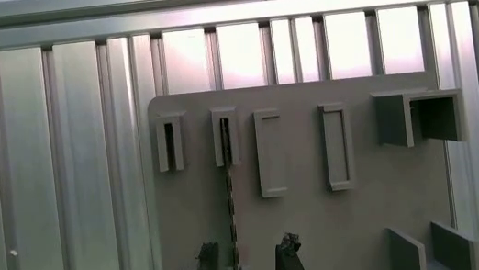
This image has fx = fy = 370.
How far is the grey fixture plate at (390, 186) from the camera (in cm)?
26.4
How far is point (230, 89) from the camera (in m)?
0.256
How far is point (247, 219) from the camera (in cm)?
25.4
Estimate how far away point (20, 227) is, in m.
0.255
